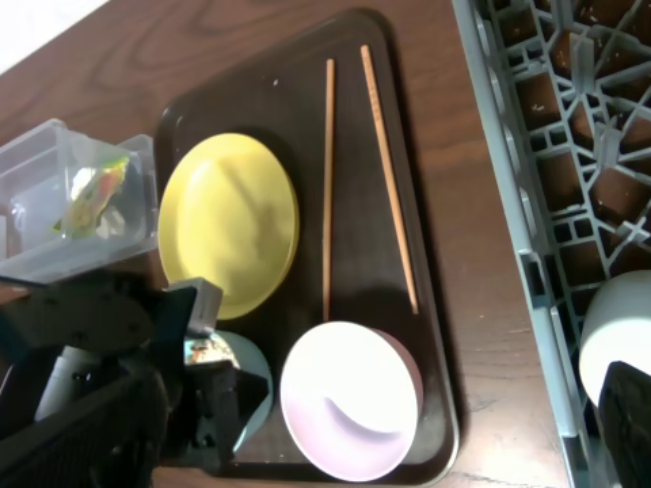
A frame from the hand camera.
remaining end effector advance to the plate at pixel (229, 216):
355mm
the white bowl at pixel (353, 388) left or right of hand:
Left
left or right from the jaws to the plate at pixel (229, 216):
Left
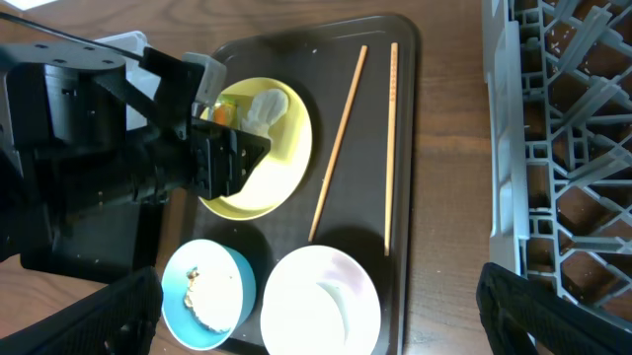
remaining end effector advance to the white bowl at pixel (317, 265):
184mm
